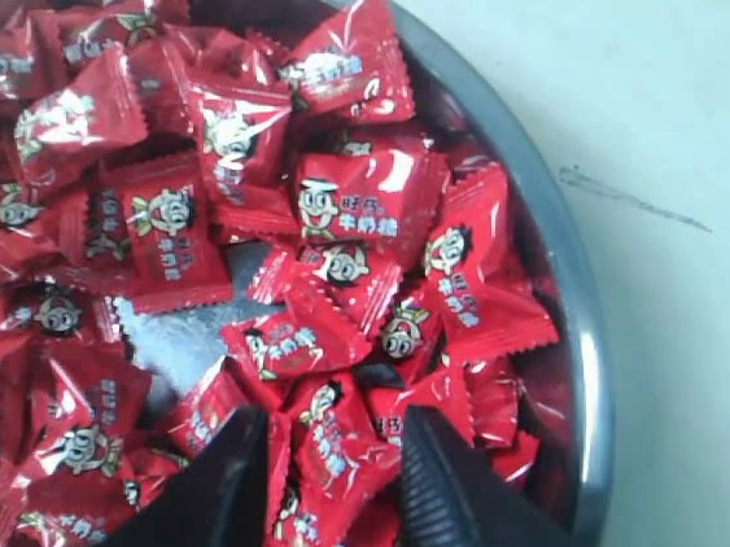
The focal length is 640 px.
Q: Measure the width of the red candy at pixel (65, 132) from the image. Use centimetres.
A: Just about 1.9 cm.
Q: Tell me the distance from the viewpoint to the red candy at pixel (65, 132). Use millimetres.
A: The depth is 158 mm.
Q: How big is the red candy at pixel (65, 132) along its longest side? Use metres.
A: It's about 0.034 m long.
